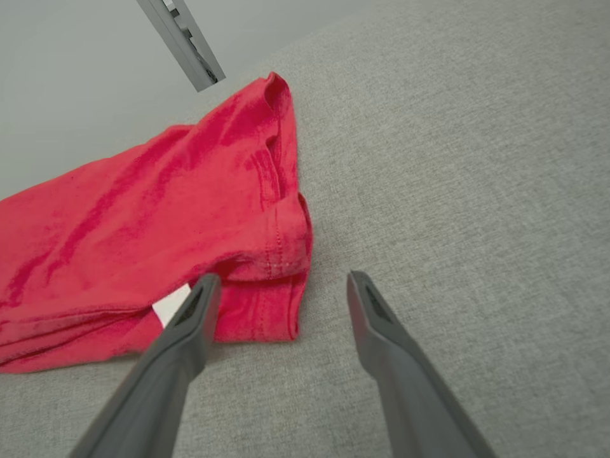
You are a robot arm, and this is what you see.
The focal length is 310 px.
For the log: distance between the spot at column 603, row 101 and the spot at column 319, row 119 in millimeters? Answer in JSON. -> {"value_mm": 151}
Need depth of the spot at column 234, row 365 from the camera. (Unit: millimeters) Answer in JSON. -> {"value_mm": 140}
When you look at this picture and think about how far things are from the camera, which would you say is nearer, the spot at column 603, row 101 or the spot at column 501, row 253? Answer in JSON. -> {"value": "spot at column 501, row 253"}
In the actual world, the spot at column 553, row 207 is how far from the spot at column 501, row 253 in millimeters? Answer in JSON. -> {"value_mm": 31}
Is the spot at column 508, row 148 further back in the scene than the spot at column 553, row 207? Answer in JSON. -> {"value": true}
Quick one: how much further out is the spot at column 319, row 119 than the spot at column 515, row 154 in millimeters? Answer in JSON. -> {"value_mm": 67}
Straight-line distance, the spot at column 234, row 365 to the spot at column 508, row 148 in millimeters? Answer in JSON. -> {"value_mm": 169}
